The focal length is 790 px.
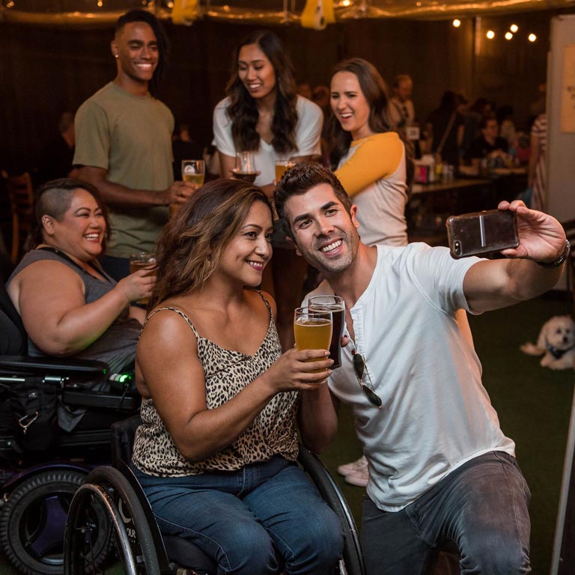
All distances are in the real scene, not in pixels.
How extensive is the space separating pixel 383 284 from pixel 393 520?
2.03 ft

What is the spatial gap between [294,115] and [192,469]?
1.91m

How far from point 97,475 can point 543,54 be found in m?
12.2

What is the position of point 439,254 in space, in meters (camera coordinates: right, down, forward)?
(0.37, -0.08, 1.93)

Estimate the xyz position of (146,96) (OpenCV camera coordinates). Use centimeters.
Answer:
(-62, -84, 347)

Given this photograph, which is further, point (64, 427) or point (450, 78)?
point (450, 78)

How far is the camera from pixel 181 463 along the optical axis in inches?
74.4

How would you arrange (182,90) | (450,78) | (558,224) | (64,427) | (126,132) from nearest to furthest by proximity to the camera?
(558,224), (64,427), (126,132), (182,90), (450,78)

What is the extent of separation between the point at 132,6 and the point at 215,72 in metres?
1.71

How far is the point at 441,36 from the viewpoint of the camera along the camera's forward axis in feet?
40.5

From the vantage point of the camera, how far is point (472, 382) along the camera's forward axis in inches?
78.2

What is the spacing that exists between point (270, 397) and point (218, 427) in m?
0.14

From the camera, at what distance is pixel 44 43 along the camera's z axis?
726 centimetres

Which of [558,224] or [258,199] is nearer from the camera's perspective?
[558,224]

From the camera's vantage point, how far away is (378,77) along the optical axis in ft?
10.7

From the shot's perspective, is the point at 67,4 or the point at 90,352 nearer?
the point at 90,352

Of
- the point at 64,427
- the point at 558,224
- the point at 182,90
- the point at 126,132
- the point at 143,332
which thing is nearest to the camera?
the point at 558,224

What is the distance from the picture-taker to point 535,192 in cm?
673

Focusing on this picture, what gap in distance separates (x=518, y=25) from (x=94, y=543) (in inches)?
467

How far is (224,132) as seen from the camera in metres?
3.45

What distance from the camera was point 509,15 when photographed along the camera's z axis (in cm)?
1239

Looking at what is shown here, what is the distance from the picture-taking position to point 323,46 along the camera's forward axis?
10.3m

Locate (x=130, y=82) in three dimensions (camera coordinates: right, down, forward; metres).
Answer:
(-0.67, -0.88, 3.40)
